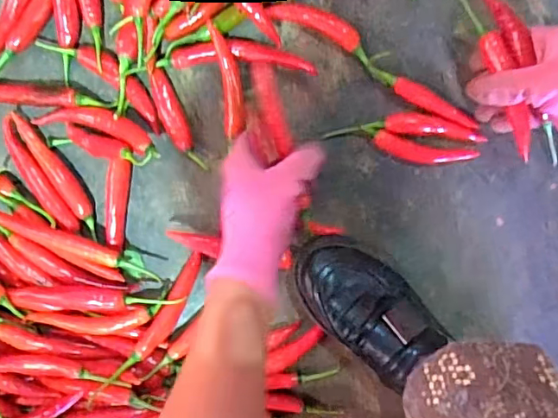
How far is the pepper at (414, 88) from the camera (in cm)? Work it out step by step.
Opposite edges: (355, 54), (478, 129)
True span ≈ 13.1 cm
Span in the image = √((478 − 355)² + (129 − 54)²) = 144 px
Focal length ≈ 530 px
Distance from the camera = focal length × true span ÷ span in the image = 530 × 13.1 ÷ 144 = 48.2 cm
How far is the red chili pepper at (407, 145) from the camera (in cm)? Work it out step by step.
Opposite edges: (322, 136), (479, 155)
True span ≈ 14.5 cm
Span in the image = √((479 − 322)² + (155 − 136)²) = 158 px
Distance from the camera = focal length × true span ÷ span in the image = 530 × 14.5 ÷ 158 = 48.6 cm
